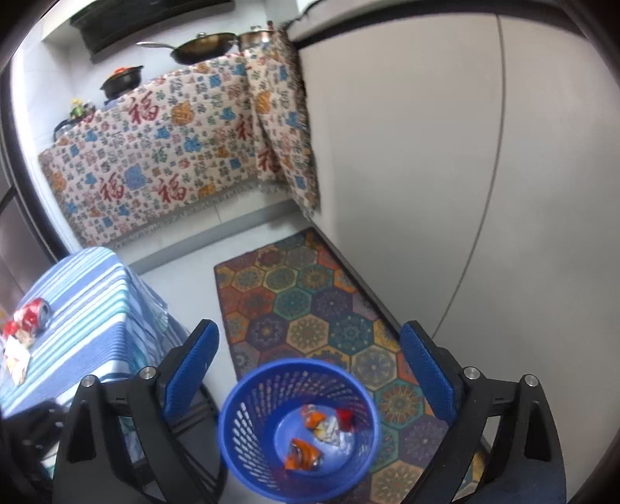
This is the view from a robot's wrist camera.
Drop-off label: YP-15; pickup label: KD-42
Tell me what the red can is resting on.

A striped tablecloth

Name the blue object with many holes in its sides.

A plastic basket

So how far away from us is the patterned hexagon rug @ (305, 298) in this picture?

Somewhere near 75.8 cm.

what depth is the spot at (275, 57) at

The spot at (275, 57) sits about 48.6 cm away.

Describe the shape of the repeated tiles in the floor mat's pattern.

The repeated tiles are hexagons.

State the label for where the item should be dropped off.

The drop-off label is YP-15.

